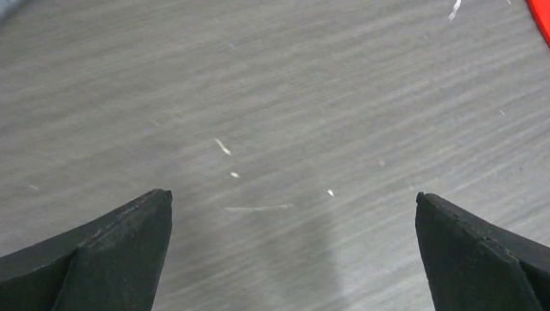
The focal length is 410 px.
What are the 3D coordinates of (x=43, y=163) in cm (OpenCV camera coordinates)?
(-12.3, 0.4, 22.7)

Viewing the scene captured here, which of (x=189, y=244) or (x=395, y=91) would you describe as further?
(x=395, y=91)

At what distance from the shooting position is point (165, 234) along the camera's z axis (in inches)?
5.79

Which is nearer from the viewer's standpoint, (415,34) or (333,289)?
(333,289)

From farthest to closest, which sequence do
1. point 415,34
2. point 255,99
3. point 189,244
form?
1. point 415,34
2. point 255,99
3. point 189,244

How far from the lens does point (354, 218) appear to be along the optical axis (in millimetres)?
235

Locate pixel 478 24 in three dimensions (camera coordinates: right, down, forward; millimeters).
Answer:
(140, -90, 274)

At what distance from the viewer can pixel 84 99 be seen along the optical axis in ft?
0.779

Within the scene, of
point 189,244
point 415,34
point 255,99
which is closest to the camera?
point 189,244

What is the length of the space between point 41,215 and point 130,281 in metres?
0.134

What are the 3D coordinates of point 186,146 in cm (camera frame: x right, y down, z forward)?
(-5.0, -0.5, 23.6)

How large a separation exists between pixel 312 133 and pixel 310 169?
2.2 cm

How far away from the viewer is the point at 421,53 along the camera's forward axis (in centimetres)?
26.5

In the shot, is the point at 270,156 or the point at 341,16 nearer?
the point at 270,156

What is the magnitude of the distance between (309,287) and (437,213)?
11.8 cm

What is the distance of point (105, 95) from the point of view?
0.239 m

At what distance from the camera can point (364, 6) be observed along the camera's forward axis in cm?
26.9

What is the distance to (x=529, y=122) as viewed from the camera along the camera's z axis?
26.0cm

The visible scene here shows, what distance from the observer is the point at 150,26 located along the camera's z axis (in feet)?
0.824

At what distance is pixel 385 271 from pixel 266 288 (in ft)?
0.222

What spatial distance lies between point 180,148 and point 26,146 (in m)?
0.081

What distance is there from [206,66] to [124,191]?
0.280ft

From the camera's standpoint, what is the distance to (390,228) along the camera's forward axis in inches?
9.28
